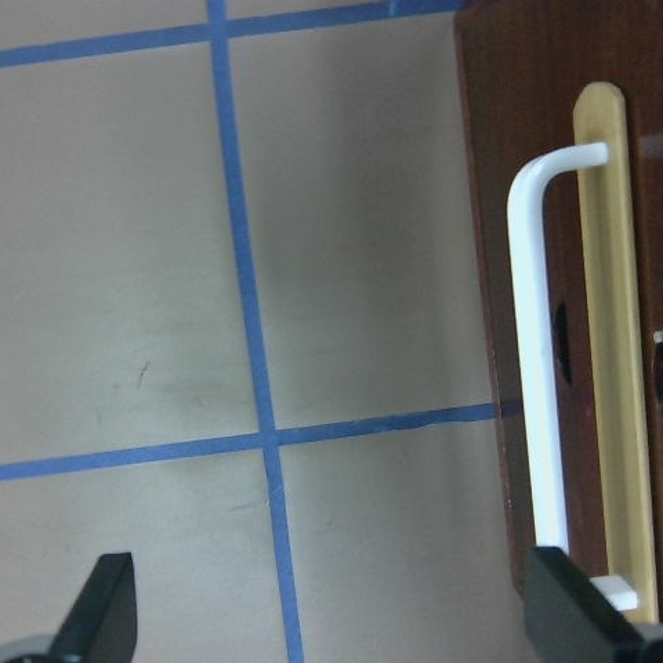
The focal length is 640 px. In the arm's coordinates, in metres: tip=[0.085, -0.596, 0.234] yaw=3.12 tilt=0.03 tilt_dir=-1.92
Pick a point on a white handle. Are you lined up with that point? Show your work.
White handle: pixel (528, 187)
Where the gripper would land: (295, 397)
Error right in the image ≈ 0.075 m
Error up in the image ≈ 0.101 m
Image right, in the arm's axes = (cos(yaw), sin(yaw)) = (cos(3.12), sin(3.12)) = (-1.000, 0.022)
Image up, in the arm's axes = (-sin(yaw), cos(yaw)) = (-0.022, -1.000)
Move = error right × image right + error up × image up = 0.075 × (-1.000, 0.022) + 0.101 × (-0.022, -1.000) = (-0.077, -0.099) m
New position = tip + move = (0.085, -0.596) + (-0.077, -0.099) = (0.008, -0.695) m
Length of the move = √((-0.077)² + (-0.099)²) = 0.125 m
Lined up (within 0.02 m)? 0.125 ≥ 0.02, so no
